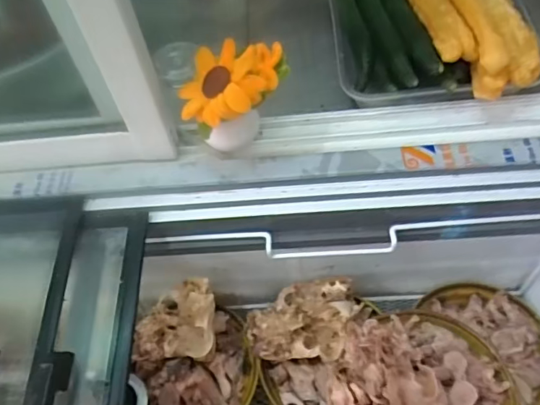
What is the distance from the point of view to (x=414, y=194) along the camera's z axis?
1.933 feet

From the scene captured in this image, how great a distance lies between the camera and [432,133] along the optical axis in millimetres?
612

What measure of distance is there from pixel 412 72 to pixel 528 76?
13.2 cm

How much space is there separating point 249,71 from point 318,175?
15.3 centimetres

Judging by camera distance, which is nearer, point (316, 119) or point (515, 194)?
point (515, 194)

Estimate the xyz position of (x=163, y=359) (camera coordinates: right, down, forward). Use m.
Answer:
(-0.147, 0.215, 0.655)

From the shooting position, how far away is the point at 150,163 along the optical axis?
60.1 centimetres

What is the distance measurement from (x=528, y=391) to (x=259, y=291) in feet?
1.23

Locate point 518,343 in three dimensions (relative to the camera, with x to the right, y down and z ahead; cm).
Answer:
(33.2, 18.9, 66.2)

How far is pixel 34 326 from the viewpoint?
1.681 feet

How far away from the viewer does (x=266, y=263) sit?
2.231 feet

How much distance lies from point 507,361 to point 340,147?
0.36 metres

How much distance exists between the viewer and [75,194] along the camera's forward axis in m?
0.58

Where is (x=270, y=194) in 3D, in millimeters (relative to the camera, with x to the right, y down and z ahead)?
(1, -10, 588)

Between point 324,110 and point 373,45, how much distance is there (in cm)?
10.7

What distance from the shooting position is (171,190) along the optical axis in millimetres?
583

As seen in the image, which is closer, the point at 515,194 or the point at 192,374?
the point at 515,194

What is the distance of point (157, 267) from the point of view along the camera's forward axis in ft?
2.33

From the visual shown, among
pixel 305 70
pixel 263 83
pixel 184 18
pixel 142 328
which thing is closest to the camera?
pixel 263 83

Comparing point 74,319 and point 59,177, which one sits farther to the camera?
point 59,177

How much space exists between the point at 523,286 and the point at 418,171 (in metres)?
0.29

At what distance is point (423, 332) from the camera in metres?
0.59

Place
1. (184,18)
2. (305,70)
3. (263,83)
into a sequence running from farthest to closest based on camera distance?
(184,18) > (305,70) > (263,83)
